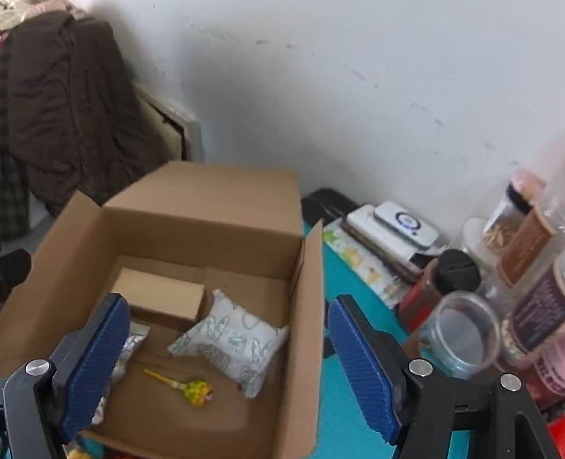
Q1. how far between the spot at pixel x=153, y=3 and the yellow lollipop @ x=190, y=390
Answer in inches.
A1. roughly 35.3 inches

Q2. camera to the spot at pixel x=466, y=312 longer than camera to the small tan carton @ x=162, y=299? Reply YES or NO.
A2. NO

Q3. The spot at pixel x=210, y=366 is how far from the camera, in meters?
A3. roughly 0.328 meters

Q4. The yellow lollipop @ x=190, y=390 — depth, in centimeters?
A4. roughly 29.3 centimeters

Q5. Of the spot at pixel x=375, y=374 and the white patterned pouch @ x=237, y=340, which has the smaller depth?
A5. the spot at pixel x=375, y=374

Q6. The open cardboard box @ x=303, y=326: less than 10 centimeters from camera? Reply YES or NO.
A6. NO

